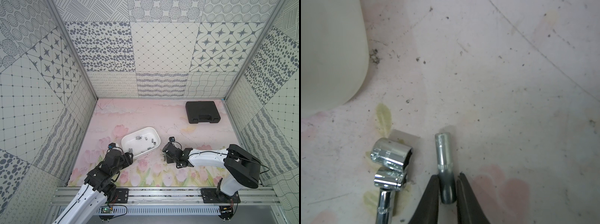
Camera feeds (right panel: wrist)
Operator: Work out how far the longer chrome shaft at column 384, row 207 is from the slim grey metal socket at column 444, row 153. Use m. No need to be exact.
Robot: 0.06 m.
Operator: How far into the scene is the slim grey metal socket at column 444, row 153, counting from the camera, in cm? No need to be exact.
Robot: 9 cm.
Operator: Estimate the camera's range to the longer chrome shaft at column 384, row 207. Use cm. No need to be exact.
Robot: 9 cm.
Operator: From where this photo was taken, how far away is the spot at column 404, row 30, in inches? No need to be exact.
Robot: 4 in.
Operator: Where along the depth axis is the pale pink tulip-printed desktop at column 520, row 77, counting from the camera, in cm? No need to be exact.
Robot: 10 cm.
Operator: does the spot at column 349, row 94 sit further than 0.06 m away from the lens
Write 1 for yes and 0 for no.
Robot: 1
